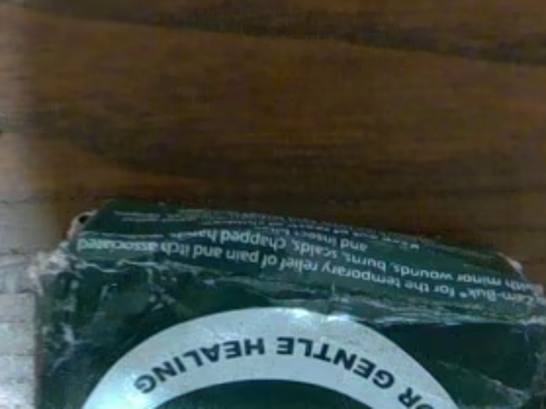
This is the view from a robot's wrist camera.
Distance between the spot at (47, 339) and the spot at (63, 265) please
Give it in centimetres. About 0.9 centimetres, straight-line.
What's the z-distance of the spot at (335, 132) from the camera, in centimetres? Roughly 9.1 centimetres.
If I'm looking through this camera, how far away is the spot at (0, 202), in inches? Approximately 3.7 inches.
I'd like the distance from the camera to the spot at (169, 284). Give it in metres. That's 0.071 metres.
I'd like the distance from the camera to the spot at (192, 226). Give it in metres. Looks like 0.076 metres.
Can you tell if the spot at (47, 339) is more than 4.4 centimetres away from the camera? Yes.
